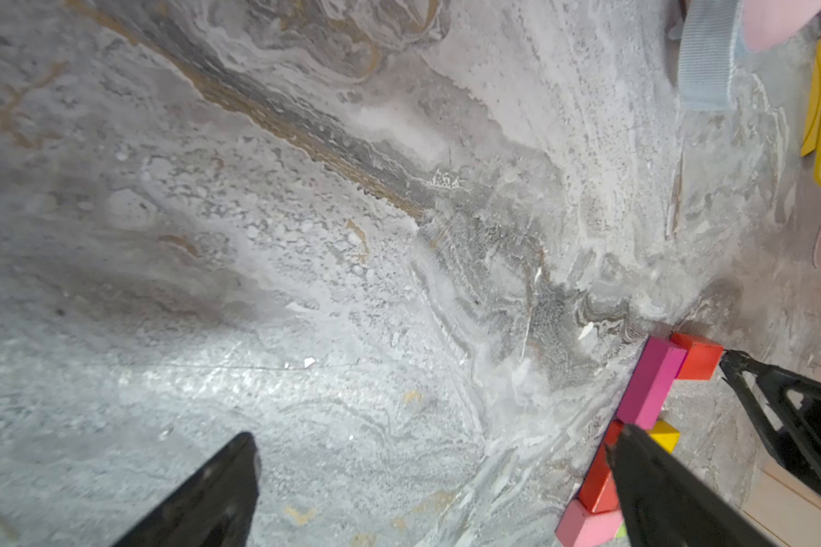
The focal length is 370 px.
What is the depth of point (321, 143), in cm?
11.5
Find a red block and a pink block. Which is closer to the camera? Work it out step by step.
Red block: at (704, 348), depth: about 27.3 cm
Pink block: at (663, 355), depth: about 24.8 cm
Depths: 24.8 < 27.3
Closer: pink block
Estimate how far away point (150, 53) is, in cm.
8.9
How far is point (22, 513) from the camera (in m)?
0.102
